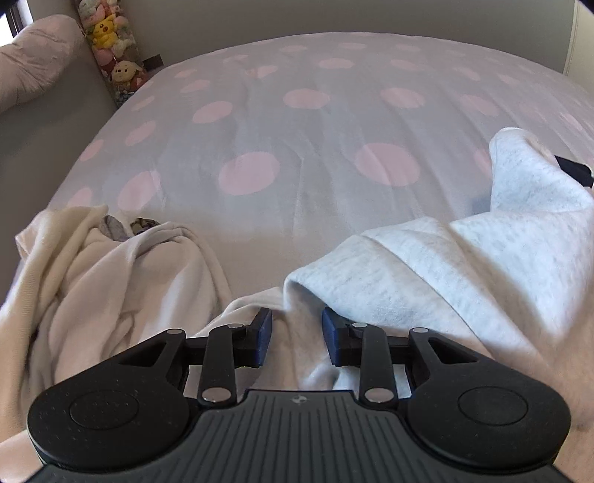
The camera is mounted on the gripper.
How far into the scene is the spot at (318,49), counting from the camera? I'd say 23.5 inches.
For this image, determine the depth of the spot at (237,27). That's 46.4 inches.
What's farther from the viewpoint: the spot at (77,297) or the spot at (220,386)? The spot at (77,297), I'd say.
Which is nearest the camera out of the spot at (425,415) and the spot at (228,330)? The spot at (425,415), I think.
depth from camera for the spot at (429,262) 4.7 inches, roughly.
